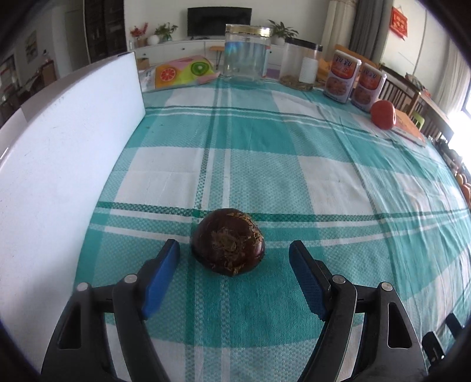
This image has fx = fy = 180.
<question>What width must the gripper clear to close on the dark fruit at [228, 243] (m)? A rough figure will do. Just the number.</question>
<answer>0.04</answer>
